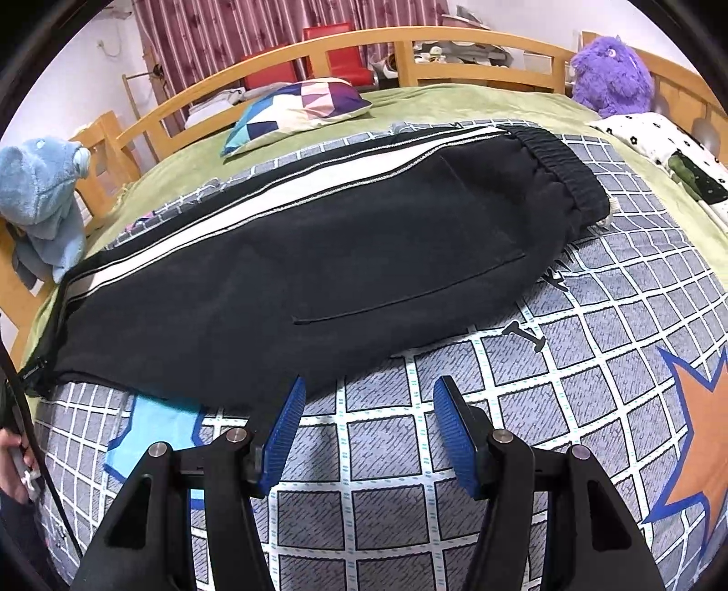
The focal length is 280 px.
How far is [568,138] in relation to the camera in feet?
0.945

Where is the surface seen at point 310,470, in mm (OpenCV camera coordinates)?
(-32, 87, 132)

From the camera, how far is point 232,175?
46.1 centimetres

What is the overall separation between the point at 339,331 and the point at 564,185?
0.721 feet

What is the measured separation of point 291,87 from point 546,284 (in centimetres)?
78.6

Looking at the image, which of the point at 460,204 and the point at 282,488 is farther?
the point at 460,204

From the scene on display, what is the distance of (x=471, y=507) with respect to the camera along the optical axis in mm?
108

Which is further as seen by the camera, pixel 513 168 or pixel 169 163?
pixel 169 163

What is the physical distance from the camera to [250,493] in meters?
0.059

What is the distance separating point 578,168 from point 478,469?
269 mm

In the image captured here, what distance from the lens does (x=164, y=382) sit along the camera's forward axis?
0.161m

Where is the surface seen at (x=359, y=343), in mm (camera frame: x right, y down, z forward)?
(-6, 20, 163)

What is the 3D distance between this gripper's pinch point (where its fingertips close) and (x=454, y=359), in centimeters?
5.9

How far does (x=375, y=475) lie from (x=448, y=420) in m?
0.060

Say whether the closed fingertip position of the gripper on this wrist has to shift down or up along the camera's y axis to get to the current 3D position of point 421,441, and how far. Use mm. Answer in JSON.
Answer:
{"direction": "down", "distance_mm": 33}

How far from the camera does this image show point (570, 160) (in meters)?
0.187

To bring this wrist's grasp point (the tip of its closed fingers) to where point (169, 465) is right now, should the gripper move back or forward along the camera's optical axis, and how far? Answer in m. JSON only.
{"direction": "back", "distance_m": 0.073}

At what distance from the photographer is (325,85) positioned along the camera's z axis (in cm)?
54.6

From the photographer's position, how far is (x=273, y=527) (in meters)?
0.110

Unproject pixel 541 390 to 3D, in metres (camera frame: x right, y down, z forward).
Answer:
(0.100, 0.047, 0.136)

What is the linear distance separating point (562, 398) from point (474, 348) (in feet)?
0.211

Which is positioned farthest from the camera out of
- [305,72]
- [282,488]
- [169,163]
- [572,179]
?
[305,72]

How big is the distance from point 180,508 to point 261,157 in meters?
0.595

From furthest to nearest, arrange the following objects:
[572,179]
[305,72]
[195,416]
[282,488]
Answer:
[305,72], [572,179], [195,416], [282,488]

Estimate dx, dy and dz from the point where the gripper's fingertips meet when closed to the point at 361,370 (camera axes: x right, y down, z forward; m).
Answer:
(-0.006, 0.000, 0.036)

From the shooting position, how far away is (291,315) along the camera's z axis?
17.6 cm

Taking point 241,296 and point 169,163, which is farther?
point 169,163
